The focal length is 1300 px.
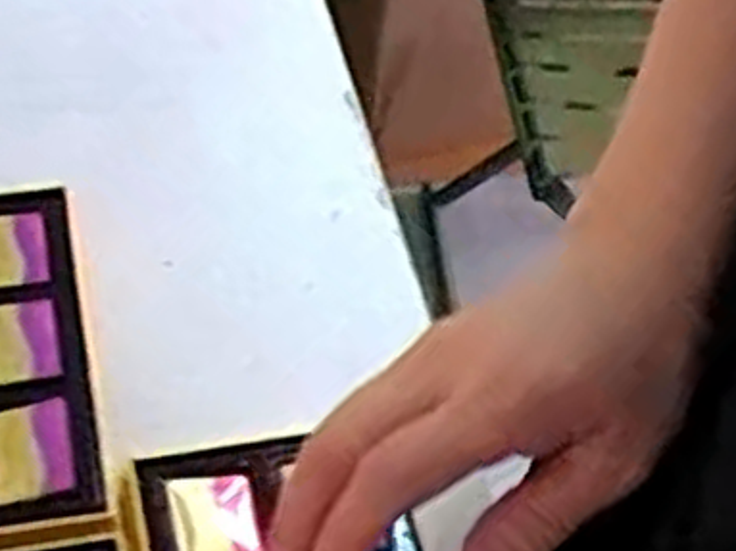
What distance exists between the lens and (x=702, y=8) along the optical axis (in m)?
0.402

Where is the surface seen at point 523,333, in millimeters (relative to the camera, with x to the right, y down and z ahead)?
(43, 16, 369)

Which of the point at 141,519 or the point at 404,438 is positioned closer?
the point at 404,438

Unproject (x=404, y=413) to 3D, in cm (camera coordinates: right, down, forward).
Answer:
(1.0, 3.8, 36.5)

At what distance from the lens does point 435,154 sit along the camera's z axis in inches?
64.12

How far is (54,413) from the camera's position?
0.482 metres

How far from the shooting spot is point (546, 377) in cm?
36.2

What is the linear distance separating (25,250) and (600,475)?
27.9cm

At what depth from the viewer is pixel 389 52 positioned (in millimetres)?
1502

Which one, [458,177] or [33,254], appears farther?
[458,177]

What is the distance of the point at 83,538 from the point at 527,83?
3.033ft

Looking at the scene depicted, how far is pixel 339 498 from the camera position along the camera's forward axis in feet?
1.192

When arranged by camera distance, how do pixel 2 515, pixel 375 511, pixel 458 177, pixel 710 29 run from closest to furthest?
pixel 375 511 < pixel 710 29 < pixel 2 515 < pixel 458 177

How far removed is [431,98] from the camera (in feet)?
5.149

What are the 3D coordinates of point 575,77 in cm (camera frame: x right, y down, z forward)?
(20.6, -19.8, 131.5)

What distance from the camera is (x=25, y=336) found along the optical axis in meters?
0.508

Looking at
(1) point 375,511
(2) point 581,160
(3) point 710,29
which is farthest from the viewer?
(2) point 581,160

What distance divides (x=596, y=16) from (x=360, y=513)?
3.469 feet

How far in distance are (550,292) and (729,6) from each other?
0.101 m

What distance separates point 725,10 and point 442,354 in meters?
0.133

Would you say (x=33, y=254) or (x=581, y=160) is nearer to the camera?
(x=33, y=254)

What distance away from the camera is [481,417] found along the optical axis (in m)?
0.360

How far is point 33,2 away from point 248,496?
1.168 ft
